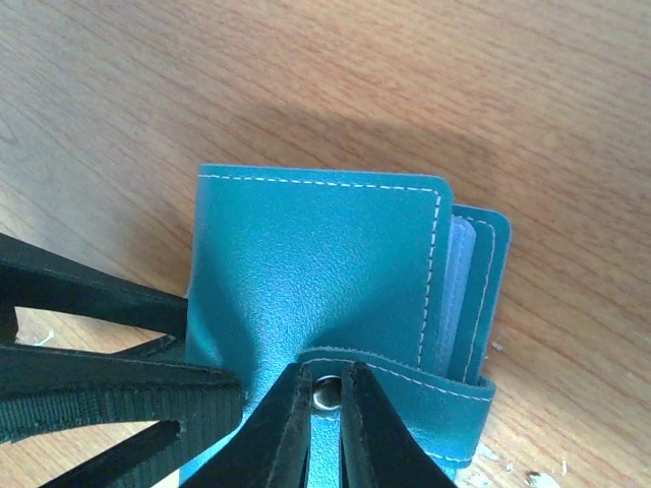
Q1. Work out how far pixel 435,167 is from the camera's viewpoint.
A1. 10.2 cm.

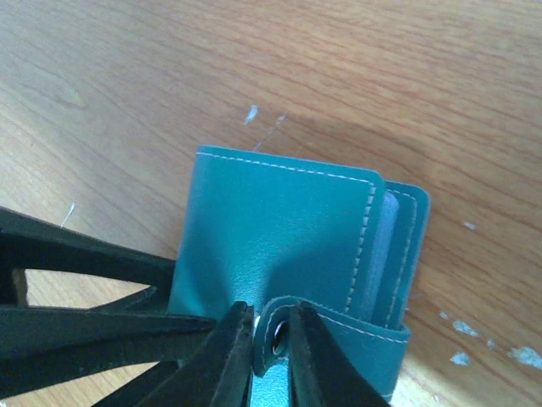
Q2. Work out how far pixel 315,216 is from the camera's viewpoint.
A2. 9.5 cm.

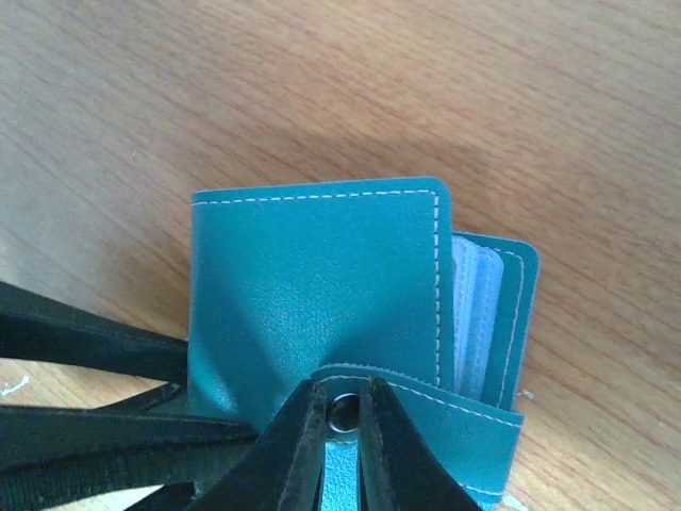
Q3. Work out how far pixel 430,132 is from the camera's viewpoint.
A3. 10.4 cm.

